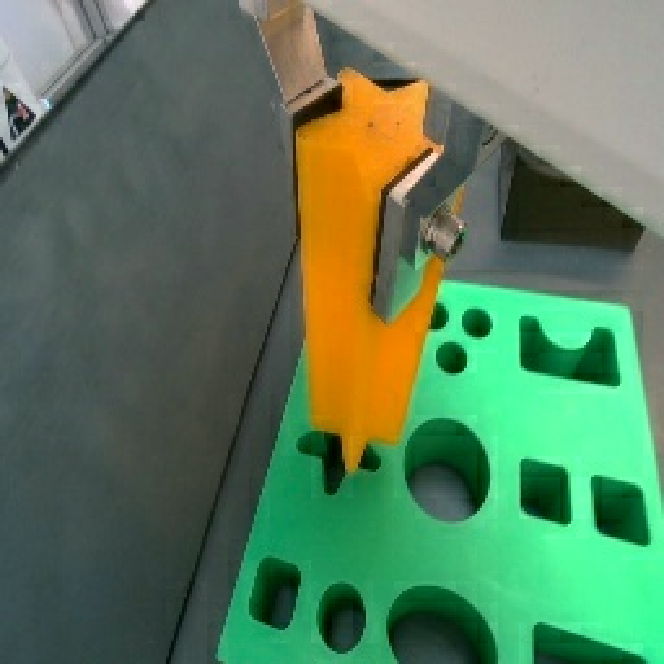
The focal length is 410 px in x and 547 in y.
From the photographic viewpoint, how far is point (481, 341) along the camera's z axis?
11.58 inches

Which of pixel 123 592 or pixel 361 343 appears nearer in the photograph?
pixel 361 343

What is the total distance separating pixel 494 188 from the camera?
17.51 inches

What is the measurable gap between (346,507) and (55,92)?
2.827 ft

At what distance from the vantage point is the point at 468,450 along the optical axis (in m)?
0.27

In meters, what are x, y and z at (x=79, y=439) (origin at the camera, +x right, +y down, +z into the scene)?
(-0.159, 0.051, 0.262)

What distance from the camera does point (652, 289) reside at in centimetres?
35.5

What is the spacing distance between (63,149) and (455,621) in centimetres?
36.3

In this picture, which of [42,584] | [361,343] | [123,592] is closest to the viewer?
[361,343]

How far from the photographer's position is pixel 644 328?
338 mm

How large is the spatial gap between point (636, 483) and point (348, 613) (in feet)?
0.59

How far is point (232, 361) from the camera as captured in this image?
0.35 meters

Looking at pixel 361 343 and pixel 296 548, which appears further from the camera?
pixel 296 548

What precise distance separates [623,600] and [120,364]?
324mm

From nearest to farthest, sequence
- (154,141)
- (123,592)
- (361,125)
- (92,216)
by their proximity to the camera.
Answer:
(361,125), (123,592), (92,216), (154,141)

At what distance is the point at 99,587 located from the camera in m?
0.25

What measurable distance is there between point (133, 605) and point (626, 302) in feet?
1.40

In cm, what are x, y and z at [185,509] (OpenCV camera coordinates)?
(-10.2, 9.6, 29.6)

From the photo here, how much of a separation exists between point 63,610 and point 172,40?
0.37 m

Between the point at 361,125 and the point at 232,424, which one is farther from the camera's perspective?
the point at 232,424

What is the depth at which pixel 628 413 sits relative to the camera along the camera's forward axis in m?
0.25

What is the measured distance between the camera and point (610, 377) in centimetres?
27.8

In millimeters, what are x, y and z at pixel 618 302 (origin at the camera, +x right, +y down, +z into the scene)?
(259, -22, 354)
